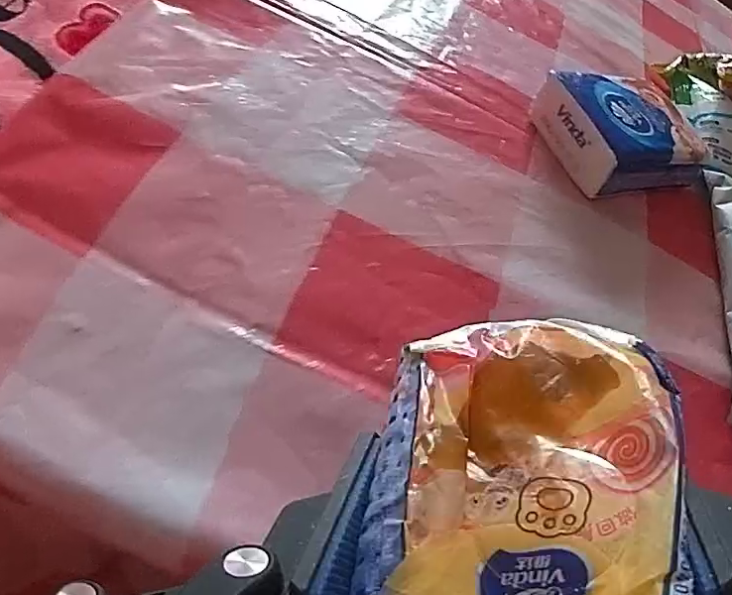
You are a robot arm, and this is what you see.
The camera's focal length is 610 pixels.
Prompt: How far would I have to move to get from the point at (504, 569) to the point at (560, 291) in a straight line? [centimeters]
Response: 13.1cm

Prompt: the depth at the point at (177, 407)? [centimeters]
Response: 14.0cm

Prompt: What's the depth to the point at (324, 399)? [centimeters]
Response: 15.3cm

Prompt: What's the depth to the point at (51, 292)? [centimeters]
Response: 14.5cm

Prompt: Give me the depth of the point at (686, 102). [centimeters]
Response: 27.6cm

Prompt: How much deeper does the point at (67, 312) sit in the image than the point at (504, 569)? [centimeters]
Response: 6.2cm

